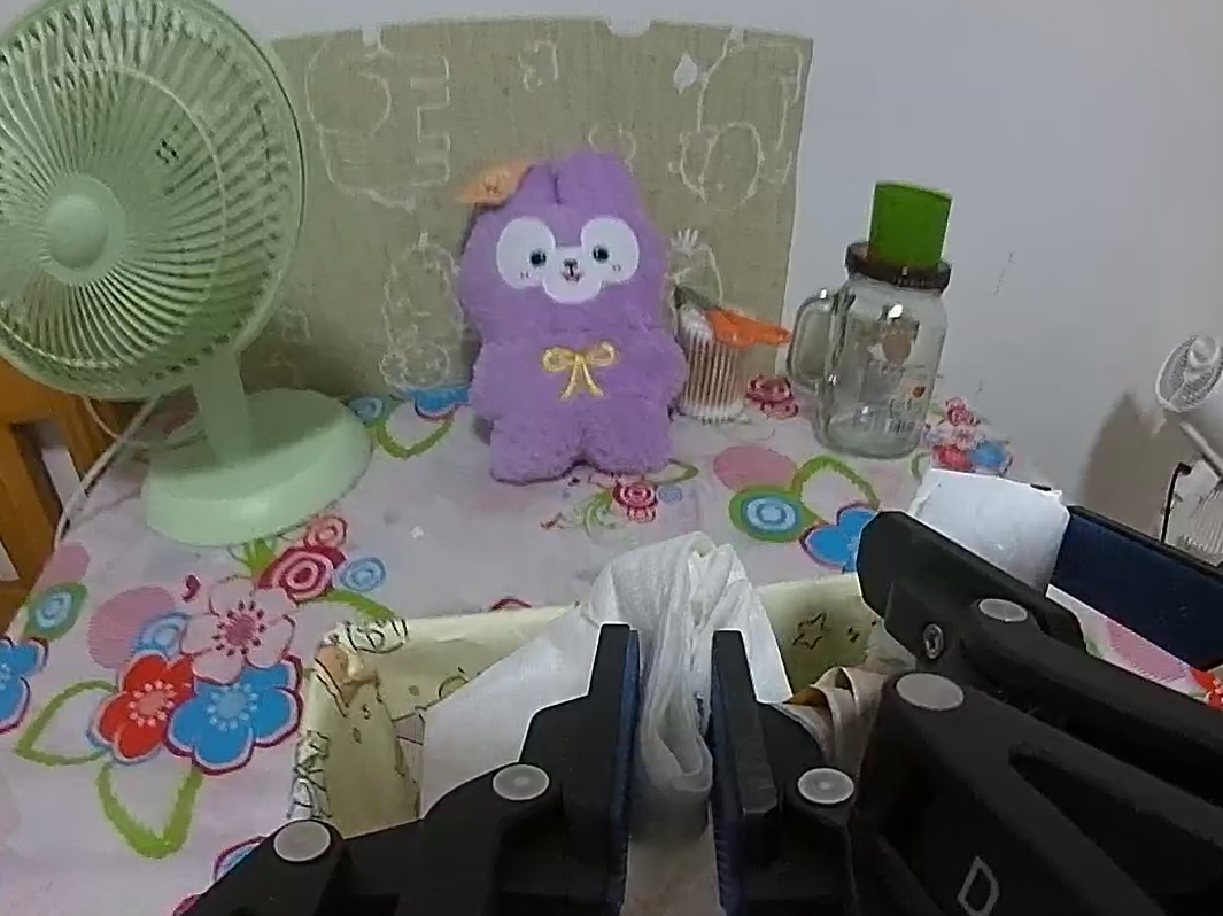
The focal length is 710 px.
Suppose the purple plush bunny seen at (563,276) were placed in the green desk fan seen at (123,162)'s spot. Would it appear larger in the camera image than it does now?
yes
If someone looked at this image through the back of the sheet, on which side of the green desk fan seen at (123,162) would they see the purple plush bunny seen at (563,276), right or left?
left
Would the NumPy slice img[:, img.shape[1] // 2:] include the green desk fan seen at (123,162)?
no
